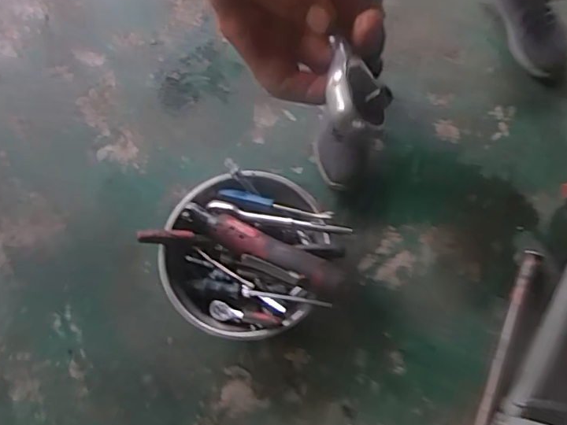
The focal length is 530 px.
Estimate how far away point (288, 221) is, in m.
0.855
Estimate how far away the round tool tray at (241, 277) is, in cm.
86.8
